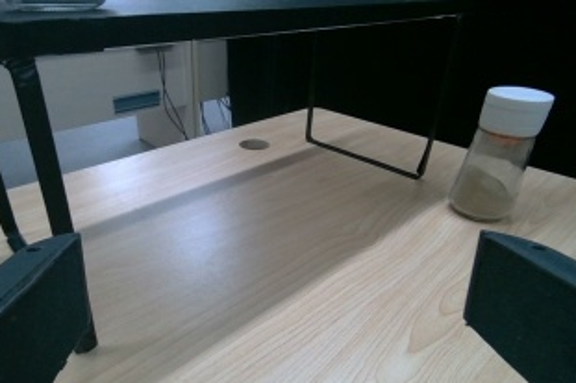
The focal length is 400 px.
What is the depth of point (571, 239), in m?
0.521
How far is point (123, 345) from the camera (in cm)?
37.5
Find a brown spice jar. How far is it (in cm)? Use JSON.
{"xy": [504, 154], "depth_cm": 51.7}
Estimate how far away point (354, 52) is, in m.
1.362
